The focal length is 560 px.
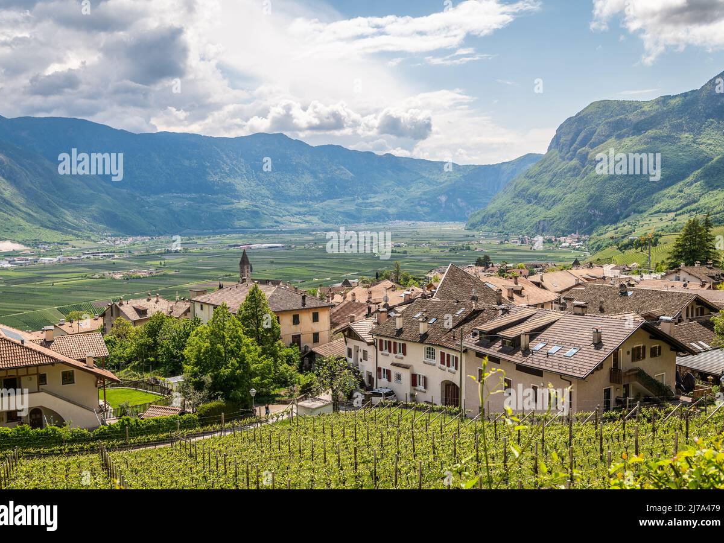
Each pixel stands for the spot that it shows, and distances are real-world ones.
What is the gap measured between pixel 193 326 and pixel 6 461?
89.6ft

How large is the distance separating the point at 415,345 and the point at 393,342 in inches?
96.5

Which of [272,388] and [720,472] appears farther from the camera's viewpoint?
[272,388]

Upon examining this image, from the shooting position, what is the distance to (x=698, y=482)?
11.5 ft

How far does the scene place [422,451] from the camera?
20.1 metres

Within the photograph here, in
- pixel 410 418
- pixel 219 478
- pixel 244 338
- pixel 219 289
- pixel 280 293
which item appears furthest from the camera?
pixel 219 289

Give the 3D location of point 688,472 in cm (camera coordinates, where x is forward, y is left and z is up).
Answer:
(363, -211, -130)

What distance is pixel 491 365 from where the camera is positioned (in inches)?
1275

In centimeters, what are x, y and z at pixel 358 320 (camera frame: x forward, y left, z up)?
(5778, 41, -504)

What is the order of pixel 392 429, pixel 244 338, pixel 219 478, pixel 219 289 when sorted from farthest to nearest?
pixel 219 289, pixel 244 338, pixel 392 429, pixel 219 478

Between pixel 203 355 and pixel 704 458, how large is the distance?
120ft

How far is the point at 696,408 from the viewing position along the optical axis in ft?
81.8

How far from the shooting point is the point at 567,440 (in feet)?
63.0

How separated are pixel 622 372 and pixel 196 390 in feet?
83.4

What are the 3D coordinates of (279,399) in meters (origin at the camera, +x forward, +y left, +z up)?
(40.33, 6.00, -9.24)

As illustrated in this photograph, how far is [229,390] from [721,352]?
31800 millimetres

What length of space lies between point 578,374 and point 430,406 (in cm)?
1040

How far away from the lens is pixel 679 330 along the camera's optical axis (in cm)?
4219

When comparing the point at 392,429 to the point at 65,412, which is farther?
the point at 65,412

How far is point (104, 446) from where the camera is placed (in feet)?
86.4

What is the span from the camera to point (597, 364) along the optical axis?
2700cm

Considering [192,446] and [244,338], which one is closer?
[192,446]

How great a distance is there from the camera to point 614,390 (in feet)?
93.3
